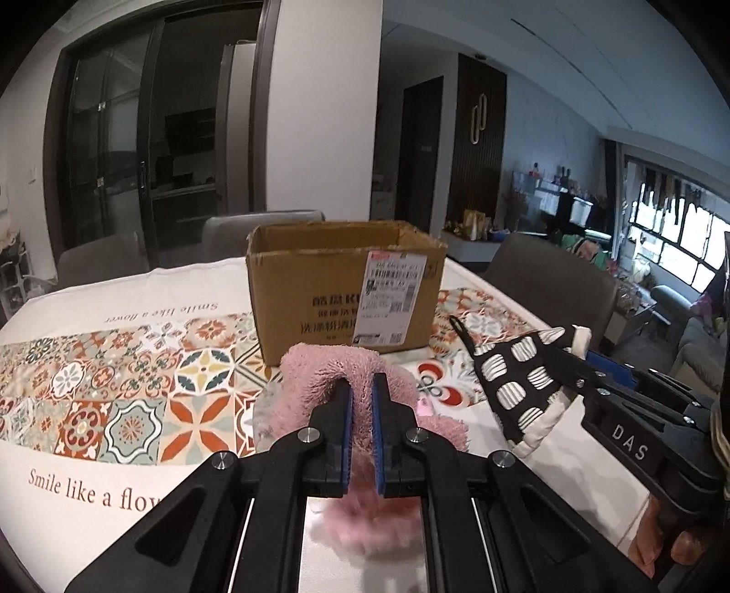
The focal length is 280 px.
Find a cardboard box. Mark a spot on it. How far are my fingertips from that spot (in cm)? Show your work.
Where the fingertips would meet: pixel (361, 383), depth ≈ 13.1 cm
Cardboard box: pixel (308, 270), depth ≈ 28.8 cm
Forward = object depth - fingertip depth = 28.8 - 13.1 = 15.7 cm
Right of the fingertips ≈ -5.6 cm
Down from the fingertips ≈ -7.6 cm
Straight-line distance = √(forward² + right² + down²) = √(15.7² + (-5.6)² + (-7.6)²) = 18.3 cm
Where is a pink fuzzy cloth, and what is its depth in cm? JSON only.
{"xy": [313, 365], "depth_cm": 12.6}
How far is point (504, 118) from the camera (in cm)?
215.3
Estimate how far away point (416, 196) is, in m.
3.08
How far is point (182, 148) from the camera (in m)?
2.51
